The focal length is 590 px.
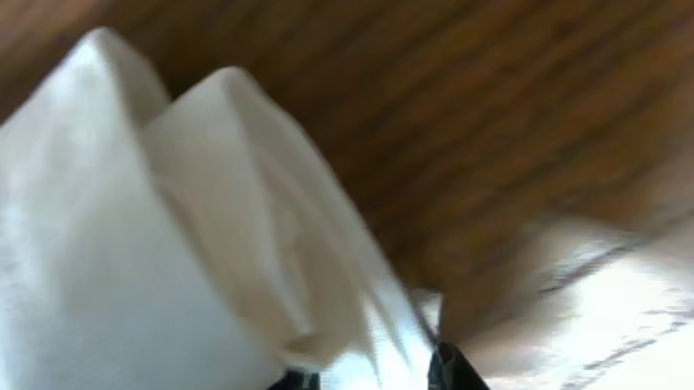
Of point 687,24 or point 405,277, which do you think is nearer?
point 687,24

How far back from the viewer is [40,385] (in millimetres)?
78

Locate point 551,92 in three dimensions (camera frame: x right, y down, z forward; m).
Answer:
(0.028, -0.014, 0.078)

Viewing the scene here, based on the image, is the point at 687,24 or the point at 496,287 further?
the point at 496,287

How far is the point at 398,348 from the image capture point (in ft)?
0.313

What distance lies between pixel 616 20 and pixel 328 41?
0.038 m

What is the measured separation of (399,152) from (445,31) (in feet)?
0.061

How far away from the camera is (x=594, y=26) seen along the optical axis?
0.074 metres

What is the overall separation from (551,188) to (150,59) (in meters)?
0.063

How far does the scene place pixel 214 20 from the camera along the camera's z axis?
8.6cm

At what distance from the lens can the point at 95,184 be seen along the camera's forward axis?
7.7 centimetres

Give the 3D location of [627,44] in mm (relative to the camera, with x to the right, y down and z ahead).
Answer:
(36, -19, 74)

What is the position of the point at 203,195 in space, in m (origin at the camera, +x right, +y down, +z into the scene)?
(-0.019, 0.000, 0.079)

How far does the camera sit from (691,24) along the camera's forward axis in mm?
71

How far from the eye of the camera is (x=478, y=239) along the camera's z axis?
9.0 cm

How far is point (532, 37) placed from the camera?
0.076m

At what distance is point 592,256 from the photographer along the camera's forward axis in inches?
3.39

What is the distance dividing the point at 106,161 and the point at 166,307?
20mm

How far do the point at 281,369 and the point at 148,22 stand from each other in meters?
0.054

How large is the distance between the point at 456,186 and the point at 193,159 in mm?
37
